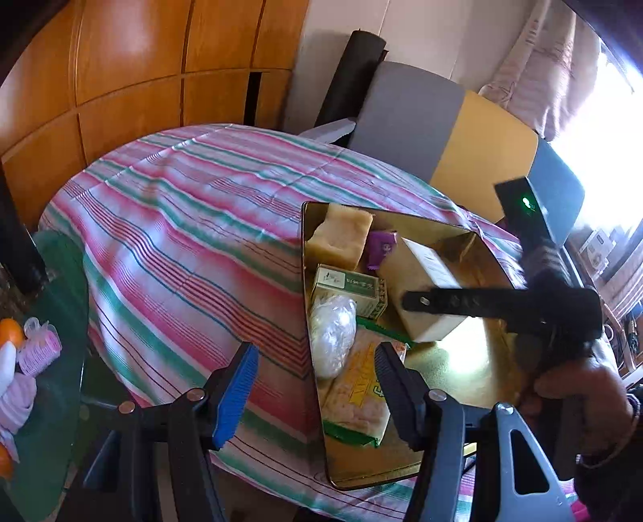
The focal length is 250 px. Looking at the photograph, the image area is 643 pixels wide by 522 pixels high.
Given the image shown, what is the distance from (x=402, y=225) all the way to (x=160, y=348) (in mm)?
315

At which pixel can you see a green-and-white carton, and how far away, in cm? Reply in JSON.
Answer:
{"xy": [350, 289], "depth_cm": 22.7}

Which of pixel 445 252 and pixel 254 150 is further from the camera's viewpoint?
pixel 254 150

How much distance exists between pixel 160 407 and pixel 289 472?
0.132 metres

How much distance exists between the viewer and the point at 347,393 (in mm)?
174

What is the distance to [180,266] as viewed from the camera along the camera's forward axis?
0.245 meters

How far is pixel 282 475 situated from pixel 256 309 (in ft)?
0.499

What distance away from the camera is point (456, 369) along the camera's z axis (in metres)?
0.225

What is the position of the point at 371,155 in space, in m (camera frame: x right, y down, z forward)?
(0.236, -0.530, 0.939)

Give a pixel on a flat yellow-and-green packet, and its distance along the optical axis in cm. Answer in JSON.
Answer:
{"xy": [358, 398], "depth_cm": 17.1}

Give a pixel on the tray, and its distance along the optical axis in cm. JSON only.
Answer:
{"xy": [454, 382], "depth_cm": 21.5}

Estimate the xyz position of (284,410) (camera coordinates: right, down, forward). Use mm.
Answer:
(-25, 103, 176)

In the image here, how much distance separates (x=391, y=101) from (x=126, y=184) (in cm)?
97.7

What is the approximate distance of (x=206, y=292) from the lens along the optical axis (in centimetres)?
23.0

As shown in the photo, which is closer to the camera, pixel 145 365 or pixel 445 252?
pixel 145 365

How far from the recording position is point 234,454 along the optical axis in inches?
5.77

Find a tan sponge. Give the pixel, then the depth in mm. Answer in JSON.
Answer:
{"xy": [342, 237], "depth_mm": 255}

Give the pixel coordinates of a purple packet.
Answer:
[382, 249]

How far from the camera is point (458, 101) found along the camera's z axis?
0.675 meters

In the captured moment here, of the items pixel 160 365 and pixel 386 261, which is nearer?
pixel 160 365

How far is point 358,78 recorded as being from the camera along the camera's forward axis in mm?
813

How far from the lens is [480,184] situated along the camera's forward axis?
0.800 meters
